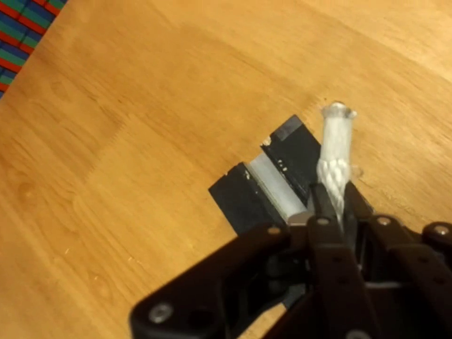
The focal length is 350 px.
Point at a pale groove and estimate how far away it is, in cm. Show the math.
Pixel: (277, 186)
Edges: (266, 194), (286, 180)
Size in pixels = √((286 - 266)² + (194 - 180)²) = 24 px
Actual size ≈ 1.4 cm
Distance = focal length × actual size / size in pixels = 350 × 1.4 / 24 = 20.4 cm
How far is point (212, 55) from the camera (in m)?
0.282
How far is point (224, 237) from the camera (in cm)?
25.5
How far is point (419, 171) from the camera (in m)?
0.223
